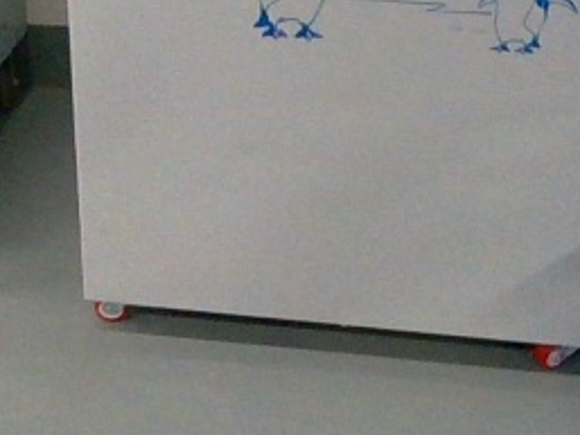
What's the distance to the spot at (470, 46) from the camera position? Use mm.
709 mm

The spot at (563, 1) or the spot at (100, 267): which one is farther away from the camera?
the spot at (100, 267)

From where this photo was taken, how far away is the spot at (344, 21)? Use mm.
705 mm

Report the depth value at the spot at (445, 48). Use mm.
711 mm

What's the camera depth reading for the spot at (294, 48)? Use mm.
719 mm

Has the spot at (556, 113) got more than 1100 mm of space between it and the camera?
no

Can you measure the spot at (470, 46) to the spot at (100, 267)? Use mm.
385 mm

